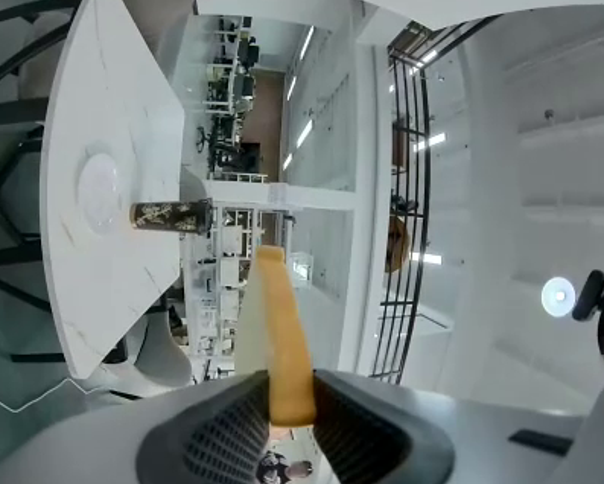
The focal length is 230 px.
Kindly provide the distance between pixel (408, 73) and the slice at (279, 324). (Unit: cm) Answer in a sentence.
A string stretched from pixel (408, 73) to the slice at (279, 324) would measure 473 centimeters.
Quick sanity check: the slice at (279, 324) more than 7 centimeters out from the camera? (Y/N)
Y
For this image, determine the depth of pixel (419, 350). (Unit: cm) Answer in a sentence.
Pixel (419, 350) lies at roughly 357 centimeters from the camera.
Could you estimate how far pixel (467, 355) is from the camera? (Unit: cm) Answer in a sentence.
Measured from the camera, pixel (467, 355) is 329 centimeters away.
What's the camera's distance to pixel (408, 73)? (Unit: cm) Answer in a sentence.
The range from the camera to pixel (408, 73) is 333 centimeters.
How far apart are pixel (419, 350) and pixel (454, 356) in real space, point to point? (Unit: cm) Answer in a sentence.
The Euclidean distance from pixel (419, 350) to pixel (454, 356) measures 74 centimeters.
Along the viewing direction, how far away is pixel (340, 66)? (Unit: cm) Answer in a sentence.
The depth of pixel (340, 66) is 356 centimeters.
